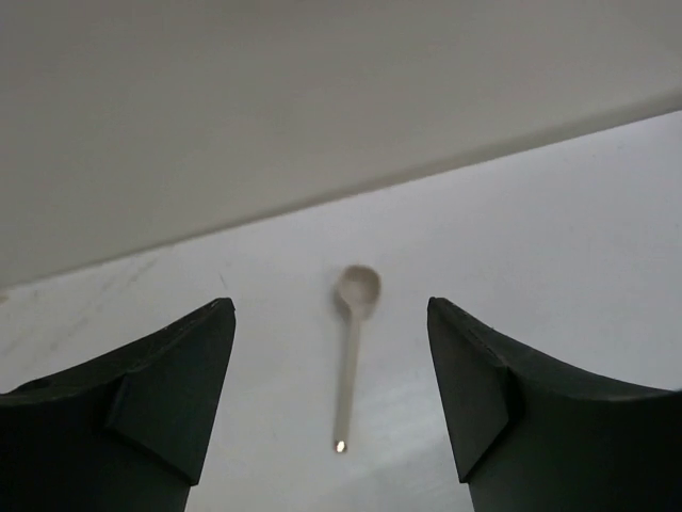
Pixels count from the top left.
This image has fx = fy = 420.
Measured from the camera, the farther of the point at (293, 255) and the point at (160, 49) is the point at (293, 255).
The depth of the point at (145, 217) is 42.9 centimetres.
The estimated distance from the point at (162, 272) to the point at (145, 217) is 6.2 centimetres.
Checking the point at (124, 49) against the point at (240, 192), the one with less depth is the point at (124, 49).
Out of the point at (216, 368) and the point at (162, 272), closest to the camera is the point at (216, 368).
